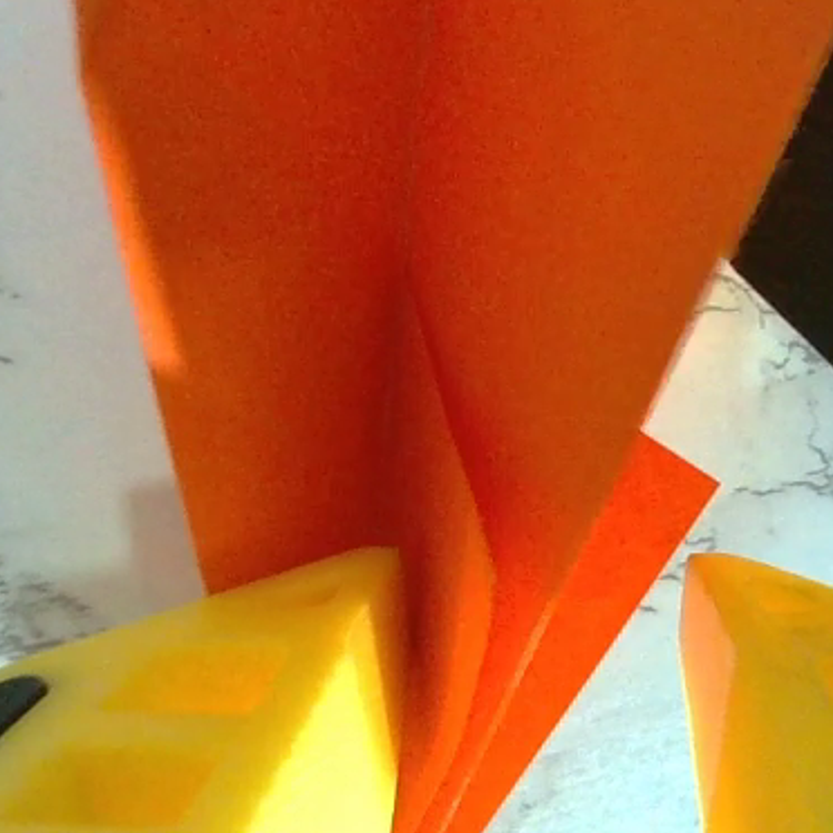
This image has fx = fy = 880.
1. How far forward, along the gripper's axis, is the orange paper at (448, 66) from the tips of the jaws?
21 mm
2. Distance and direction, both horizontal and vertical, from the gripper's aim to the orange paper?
10 mm left, 52 mm up
